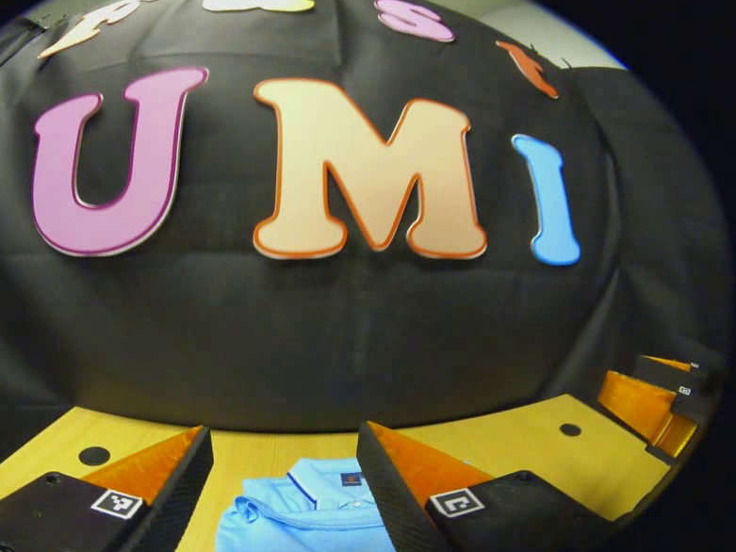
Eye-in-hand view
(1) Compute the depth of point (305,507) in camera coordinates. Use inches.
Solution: 9.2in.
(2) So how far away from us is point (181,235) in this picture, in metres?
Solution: 0.298m.
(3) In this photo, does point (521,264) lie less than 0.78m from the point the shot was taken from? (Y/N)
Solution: Y.
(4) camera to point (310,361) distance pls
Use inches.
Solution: 14.7in.
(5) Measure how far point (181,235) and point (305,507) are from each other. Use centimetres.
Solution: 38.8cm.
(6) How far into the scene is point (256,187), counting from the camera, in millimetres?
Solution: 316mm.
